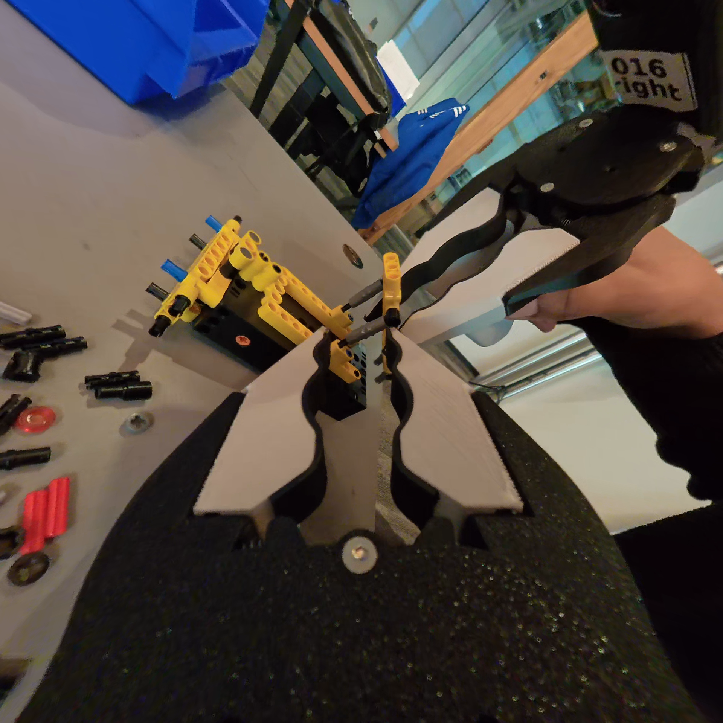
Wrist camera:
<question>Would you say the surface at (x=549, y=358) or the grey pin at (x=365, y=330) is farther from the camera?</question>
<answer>the surface at (x=549, y=358)</answer>
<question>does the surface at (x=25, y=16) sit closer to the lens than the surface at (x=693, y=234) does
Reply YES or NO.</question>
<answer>YES</answer>
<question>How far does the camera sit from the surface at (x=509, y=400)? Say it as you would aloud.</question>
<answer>one hundred eleven inches</answer>
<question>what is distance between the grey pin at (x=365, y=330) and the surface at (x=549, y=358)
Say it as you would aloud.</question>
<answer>one hundred twenty inches</answer>
